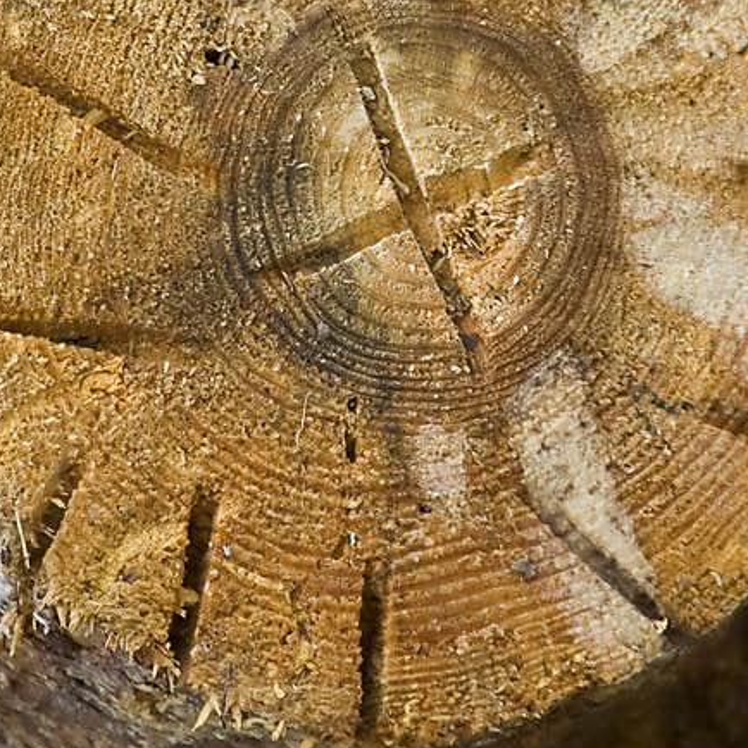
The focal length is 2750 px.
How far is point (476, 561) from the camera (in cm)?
48.9
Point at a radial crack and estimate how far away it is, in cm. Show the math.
Location: (412, 195)
Opposite edges: (354, 43), (478, 367)
Size in pixels = sqrt((478 - 354)**2 + (367 - 43)**2) = 347 px
Actual size ~ 6.2 cm
Depth = focal length * actual size / size in pixels = 2750 * 6.2 / 347 = 49.1 cm
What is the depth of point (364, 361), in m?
0.49
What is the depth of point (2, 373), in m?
0.48
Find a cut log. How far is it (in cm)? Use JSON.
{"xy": [409, 211], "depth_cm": 48.8}
